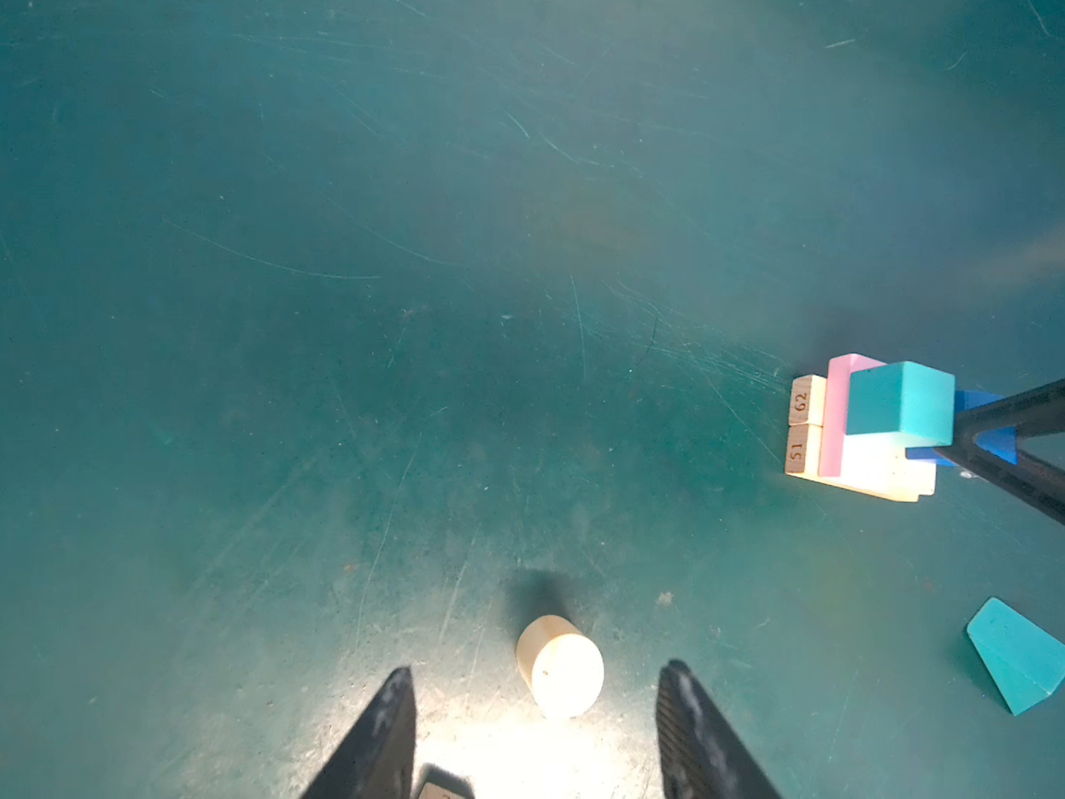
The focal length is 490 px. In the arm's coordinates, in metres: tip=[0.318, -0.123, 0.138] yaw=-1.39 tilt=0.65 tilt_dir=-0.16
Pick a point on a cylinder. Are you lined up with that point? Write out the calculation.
Cylinder: pixel (561, 662)
Where the gripper would land, going straight down: (460, 563)
Error right in the image ~ 0.038 m
Error up in the image ~ -0.032 m
Image right, in the arm's axes = (cos(yaw), sin(yaw)) = (cos(-1.39), sin(-1.39)) = (0.180, -0.984)
Image up, in the arm's axes = (-sin(yaw), cos(yaw)) = (0.984, 0.180)
Move = error right * image right + error up * image up = 0.038 * (0.180, -0.984) + (-0.032) * (0.984, 0.180) = (-0.025, -0.043) m
Goal = tip + move = (0.318, -0.123) + (-0.025, -0.043) = (0.293, -0.166) m
Distance to move = sqrt((-0.025)**2 + (-0.043)**2) = 0.050 m
Lined up (within 0.02 m)? 0.050 >= 0.02, so no
